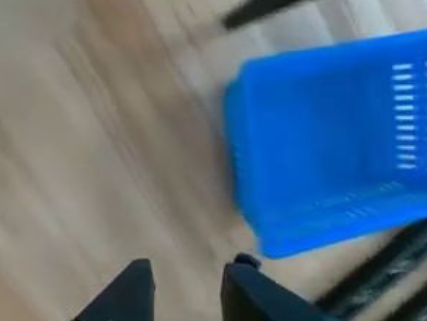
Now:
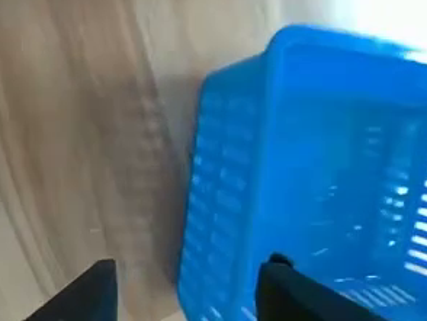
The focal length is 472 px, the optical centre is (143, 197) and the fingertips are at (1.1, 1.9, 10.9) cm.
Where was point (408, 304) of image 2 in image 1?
[398, 189]
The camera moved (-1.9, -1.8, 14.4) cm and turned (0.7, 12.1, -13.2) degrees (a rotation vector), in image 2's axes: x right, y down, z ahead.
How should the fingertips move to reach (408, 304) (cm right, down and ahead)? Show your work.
Match in image 1: (398, 189)
Lens distortion: small
Without the rotation = (398, 189) rotated by (-0.7, -12.1, 13.2) degrees = (277, 238)
Disparity in x = 277 - 408 = -131 px
Pixels from centre = 277 - 143 = 134 px
Depth = (focal length * move right - pixels from centre * move ahead) / disparity = (472 * (-1.9) - 134 * 14.4) / (-131) = (-896.8 - 1929.6) / (-131) = -2826.4 / (-131) = 21.6 cm
Right of the camera ≈ 12.3 cm
Down from the camera ≈ 4.9 cm
From the fingertips = (right, down, depth) - fingertips = (12.3, 4.9, 21.6) - (1.1, 1.9, 10.9) = (11.2, 3.0, 10.7) cm
Would closing now pinch that exact spot? no
